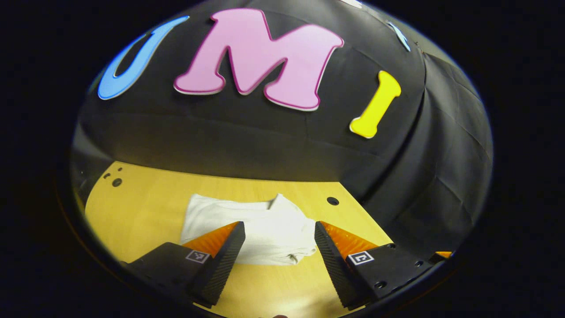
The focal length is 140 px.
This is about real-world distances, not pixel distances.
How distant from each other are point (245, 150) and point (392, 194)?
2.562 ft

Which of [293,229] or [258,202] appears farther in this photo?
[258,202]

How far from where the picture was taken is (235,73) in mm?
233

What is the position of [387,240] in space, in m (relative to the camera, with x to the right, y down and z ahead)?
(0.391, 0.331, 0.333)

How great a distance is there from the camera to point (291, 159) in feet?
1.466

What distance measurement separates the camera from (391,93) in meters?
0.337

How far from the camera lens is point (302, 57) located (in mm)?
236

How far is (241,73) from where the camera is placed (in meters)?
0.237

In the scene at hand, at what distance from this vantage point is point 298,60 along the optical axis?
0.241 metres

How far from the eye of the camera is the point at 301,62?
0.810ft

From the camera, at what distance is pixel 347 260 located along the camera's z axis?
2.51 inches

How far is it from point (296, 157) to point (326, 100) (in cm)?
21.9

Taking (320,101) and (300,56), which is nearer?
(300,56)

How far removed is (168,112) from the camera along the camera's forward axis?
0.244 metres

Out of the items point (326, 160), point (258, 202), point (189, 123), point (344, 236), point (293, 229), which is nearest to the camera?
point (344, 236)

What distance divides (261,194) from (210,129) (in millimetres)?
271

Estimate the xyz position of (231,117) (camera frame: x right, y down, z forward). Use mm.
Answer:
(-122, -119, 306)

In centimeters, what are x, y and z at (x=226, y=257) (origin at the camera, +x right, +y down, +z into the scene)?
(-4.3, 8.3, 7.8)

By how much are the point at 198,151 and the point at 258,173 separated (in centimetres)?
20.7

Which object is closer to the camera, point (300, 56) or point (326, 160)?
point (300, 56)

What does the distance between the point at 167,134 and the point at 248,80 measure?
10.65 inches

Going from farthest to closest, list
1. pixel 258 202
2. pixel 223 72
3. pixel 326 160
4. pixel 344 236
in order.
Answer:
pixel 326 160 > pixel 258 202 > pixel 223 72 > pixel 344 236

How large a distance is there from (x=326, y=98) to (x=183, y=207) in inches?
20.10
